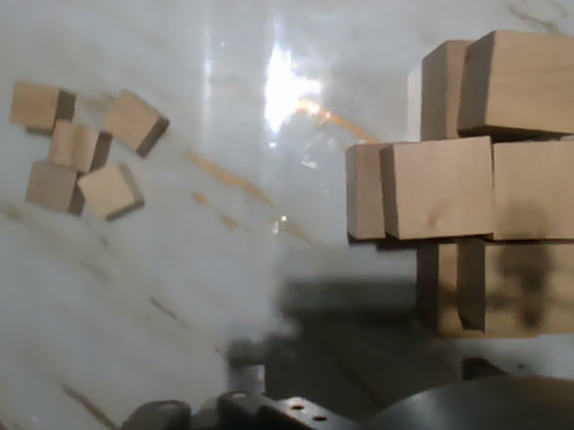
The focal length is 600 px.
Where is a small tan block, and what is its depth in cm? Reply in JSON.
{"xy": [136, 124], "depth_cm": 39.5}
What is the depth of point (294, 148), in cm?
42.0
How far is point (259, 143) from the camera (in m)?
0.420
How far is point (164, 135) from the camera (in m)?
0.422
